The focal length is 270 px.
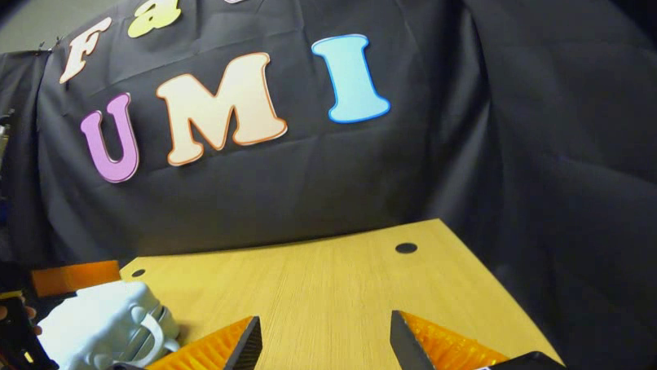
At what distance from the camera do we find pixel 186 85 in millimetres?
651

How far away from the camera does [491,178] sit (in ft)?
2.61

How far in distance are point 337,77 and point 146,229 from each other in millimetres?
843

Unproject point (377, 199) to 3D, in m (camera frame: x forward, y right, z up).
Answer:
(0.774, 0.150, -0.047)

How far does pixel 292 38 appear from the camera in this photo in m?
0.66

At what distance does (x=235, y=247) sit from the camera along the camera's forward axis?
2.543ft

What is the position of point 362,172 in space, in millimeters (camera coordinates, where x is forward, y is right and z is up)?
(749, 99, 43)

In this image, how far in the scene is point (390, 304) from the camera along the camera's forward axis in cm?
40.9

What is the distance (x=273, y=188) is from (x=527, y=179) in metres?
0.81

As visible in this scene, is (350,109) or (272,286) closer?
(272,286)

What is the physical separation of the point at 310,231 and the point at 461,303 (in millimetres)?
512

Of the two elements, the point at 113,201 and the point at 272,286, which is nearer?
the point at 272,286

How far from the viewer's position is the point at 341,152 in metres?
0.73

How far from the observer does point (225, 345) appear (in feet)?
0.31

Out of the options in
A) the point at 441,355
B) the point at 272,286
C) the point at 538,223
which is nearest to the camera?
the point at 441,355

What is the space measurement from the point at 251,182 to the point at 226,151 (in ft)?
0.42

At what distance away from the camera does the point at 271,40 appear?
66.1 centimetres
